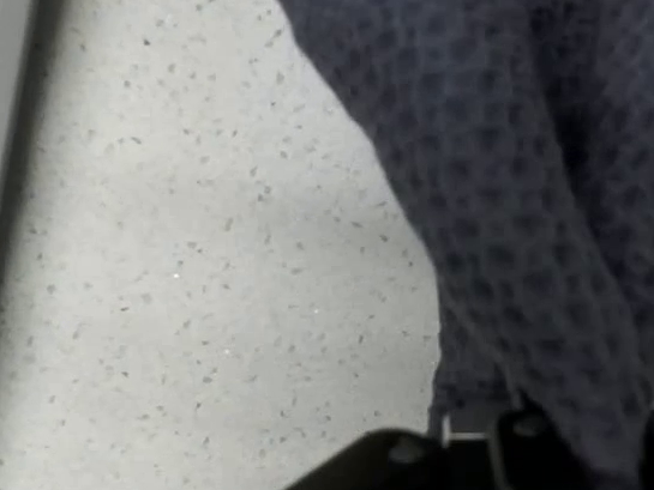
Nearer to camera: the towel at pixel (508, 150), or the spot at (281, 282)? towel at pixel (508, 150)
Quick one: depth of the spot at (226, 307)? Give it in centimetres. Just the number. 30.6
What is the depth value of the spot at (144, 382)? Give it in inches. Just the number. 12.4
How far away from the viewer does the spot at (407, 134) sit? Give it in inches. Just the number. 5.0
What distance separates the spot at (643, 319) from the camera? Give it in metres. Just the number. 0.130
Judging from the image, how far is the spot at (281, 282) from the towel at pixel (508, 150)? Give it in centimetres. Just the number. 18.9
